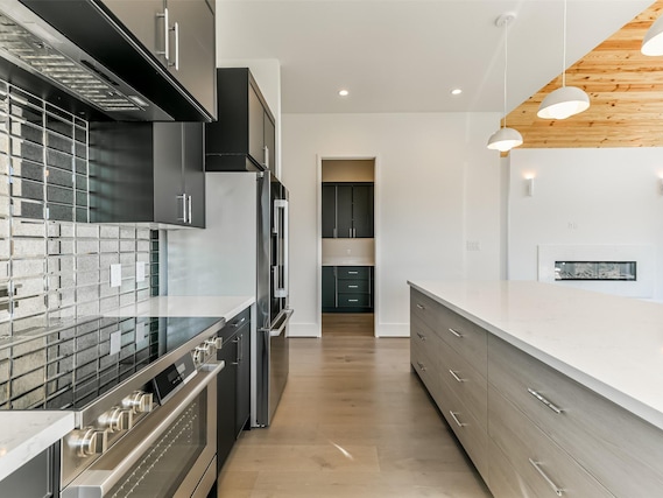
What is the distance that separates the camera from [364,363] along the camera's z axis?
375 cm

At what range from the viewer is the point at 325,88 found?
4067mm

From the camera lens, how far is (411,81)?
3908 mm

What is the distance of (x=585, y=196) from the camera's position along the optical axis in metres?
5.96

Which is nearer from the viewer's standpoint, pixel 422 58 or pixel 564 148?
pixel 422 58

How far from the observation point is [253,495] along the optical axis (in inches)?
69.6

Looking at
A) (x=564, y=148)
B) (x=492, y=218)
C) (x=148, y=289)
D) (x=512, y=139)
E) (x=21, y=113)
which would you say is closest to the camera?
(x=21, y=113)

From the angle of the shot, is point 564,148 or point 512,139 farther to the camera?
point 564,148

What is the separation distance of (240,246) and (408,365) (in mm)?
2175

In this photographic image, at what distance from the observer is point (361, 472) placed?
6.33 feet

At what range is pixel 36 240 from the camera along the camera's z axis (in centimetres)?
147

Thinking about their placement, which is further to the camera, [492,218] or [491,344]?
[492,218]

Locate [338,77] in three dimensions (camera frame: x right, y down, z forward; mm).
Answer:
(71, -1707, 3802)

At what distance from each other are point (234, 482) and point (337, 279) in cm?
456

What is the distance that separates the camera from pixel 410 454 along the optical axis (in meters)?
2.09

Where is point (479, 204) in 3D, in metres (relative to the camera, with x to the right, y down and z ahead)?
(1.89, -0.57, 4.87)

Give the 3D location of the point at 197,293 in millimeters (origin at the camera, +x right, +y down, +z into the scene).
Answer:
(-825, 272, 2356)

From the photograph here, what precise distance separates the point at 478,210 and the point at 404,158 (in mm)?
1155

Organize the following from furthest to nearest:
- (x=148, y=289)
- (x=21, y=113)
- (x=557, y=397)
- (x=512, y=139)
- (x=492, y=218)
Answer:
1. (x=492, y=218)
2. (x=512, y=139)
3. (x=148, y=289)
4. (x=21, y=113)
5. (x=557, y=397)

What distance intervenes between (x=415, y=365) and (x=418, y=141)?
2.89 m

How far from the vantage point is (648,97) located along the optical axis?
5.09 meters

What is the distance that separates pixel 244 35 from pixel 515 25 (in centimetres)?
210

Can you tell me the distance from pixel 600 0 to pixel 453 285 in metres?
2.23
